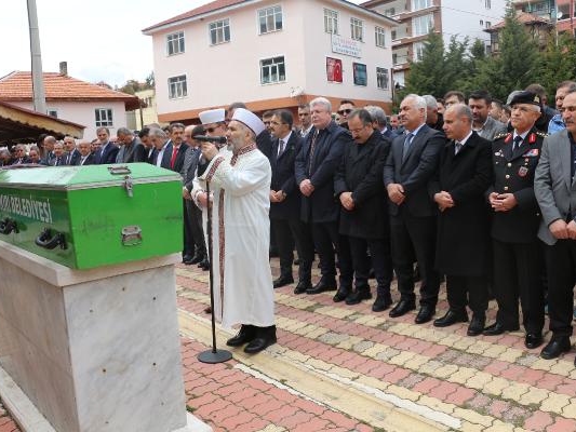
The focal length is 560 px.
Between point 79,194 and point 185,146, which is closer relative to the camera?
point 79,194

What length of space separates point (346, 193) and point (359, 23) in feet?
100

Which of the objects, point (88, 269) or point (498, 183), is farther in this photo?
point (498, 183)

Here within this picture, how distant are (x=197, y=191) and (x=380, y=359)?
2.22 m

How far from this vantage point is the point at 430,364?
422cm

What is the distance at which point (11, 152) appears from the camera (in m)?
15.6

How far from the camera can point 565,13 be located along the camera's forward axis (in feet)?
182

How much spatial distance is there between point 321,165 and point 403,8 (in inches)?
2029

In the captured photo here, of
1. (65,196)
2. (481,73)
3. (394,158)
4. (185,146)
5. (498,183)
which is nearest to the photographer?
(65,196)

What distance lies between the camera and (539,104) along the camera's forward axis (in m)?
4.53

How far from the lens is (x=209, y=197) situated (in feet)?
15.4

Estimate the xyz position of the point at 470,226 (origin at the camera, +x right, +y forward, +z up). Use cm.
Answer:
(156, 483, -9)

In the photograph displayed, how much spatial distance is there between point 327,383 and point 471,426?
104cm

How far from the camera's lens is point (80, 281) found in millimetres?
2709

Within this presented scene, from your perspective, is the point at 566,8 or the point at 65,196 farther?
the point at 566,8

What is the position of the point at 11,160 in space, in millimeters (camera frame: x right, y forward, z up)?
(-7432, 14861, 1495)

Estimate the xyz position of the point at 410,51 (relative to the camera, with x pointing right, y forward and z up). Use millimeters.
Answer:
(11327, 52172, 15297)

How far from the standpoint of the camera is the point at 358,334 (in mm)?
4988

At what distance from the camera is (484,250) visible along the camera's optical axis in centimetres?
482

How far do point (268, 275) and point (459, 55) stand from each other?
34.9 metres

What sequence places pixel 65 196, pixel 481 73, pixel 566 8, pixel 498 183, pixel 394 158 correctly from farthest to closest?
pixel 566 8 > pixel 481 73 > pixel 394 158 > pixel 498 183 > pixel 65 196

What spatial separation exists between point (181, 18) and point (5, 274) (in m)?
31.8

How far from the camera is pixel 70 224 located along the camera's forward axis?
8.58 ft
